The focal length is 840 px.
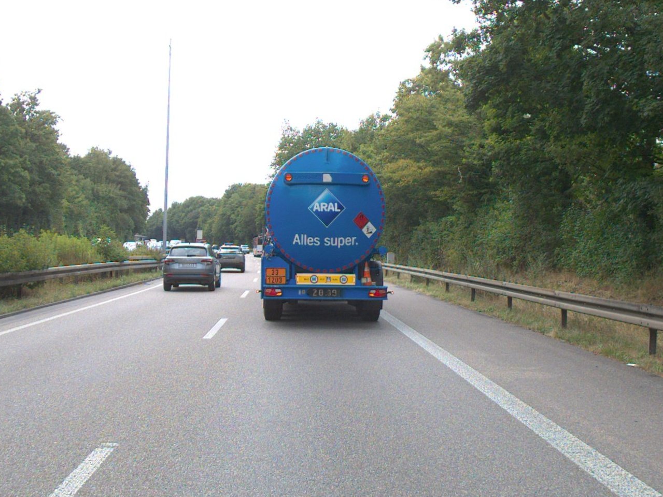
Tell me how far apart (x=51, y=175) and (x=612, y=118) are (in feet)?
209

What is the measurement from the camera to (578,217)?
1079 inches

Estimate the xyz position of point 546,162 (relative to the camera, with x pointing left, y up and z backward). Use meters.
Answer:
(-7.57, 2.88, -29.64)

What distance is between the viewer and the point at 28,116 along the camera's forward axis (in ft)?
255

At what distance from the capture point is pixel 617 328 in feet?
50.7

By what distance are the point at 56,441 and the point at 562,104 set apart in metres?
17.8

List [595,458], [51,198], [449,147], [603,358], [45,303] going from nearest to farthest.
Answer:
[595,458] < [603,358] < [45,303] < [449,147] < [51,198]

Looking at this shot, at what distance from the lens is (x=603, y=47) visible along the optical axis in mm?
19761

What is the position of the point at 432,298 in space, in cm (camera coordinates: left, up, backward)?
(-311, -147, -2587)

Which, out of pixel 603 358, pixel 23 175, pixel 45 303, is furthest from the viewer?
pixel 23 175

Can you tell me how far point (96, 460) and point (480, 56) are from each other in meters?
19.4

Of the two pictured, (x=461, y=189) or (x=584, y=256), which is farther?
(x=461, y=189)

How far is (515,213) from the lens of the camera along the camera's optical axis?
31.9 m

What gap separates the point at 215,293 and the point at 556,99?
12.6 meters

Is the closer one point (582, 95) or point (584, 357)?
point (584, 357)

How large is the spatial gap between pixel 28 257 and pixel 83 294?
394 centimetres

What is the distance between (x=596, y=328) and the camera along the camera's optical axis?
1589 centimetres

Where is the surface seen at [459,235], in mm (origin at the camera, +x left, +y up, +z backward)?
(-6445, 619, -42387)

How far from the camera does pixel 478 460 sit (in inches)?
242

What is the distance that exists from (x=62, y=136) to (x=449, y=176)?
161 feet

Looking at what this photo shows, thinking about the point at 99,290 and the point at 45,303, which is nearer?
the point at 45,303

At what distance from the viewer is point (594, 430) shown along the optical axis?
23.6ft

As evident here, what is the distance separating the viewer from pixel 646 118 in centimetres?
1936
